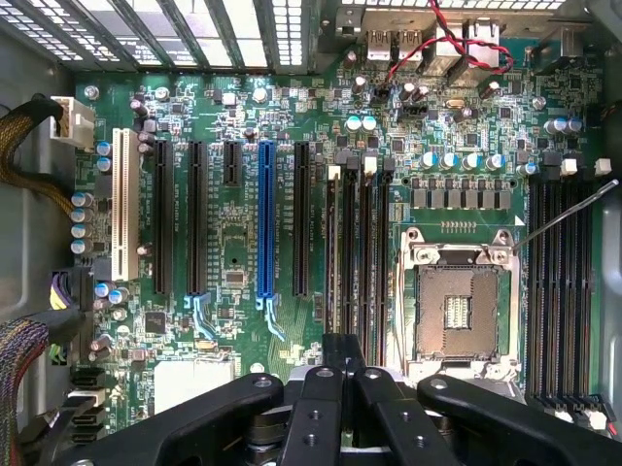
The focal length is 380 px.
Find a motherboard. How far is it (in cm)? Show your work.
Position in the image: (266, 213)
Edge pixels: (74, 251), (591, 212)
Size in the image = sqrt((591 - 74)^2 + (251 - 212)^2) = 518 px
Real size ≈ 30.8 cm
Depth = focal length * real size / size in the image = 380 * 30.8 / 518 = 22.6 cm
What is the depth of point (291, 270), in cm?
23.1
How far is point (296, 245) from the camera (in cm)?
22.1
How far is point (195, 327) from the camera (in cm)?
23.0
